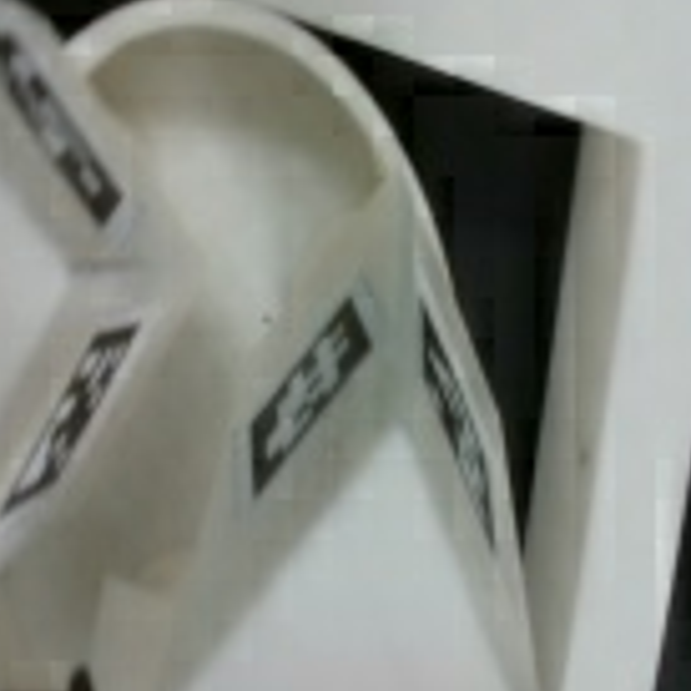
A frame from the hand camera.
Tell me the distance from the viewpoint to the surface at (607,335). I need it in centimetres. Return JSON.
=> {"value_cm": 16.3}
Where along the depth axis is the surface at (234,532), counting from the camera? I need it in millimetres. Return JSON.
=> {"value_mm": 107}
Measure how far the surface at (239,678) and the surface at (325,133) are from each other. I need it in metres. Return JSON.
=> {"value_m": 0.088}
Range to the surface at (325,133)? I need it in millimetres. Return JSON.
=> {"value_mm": 166}
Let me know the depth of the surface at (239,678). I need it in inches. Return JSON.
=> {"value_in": 3.6}
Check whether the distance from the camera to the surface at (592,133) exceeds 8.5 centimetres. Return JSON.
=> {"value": true}
